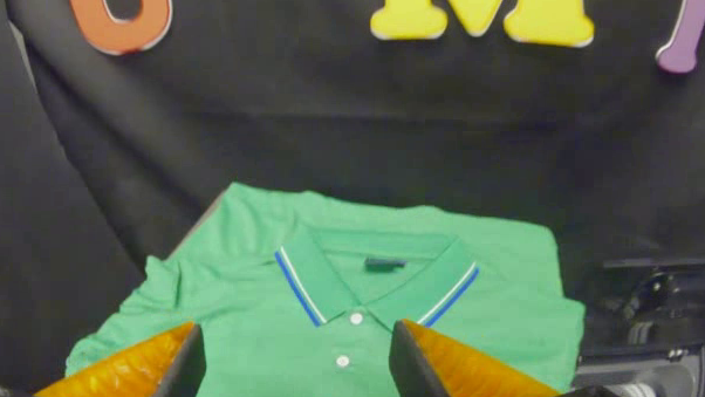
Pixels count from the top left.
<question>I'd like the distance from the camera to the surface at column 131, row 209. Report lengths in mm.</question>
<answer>about 966mm</answer>
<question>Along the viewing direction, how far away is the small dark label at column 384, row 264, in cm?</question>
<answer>about 30.4cm</answer>
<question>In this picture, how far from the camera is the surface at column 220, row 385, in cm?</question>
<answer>about 21.6cm</answer>
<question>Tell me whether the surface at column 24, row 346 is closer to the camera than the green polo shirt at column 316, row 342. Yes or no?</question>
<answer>no</answer>
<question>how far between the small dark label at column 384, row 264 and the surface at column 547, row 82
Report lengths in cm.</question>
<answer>about 50.0cm</answer>
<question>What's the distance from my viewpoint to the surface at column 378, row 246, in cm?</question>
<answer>about 32.2cm</answer>
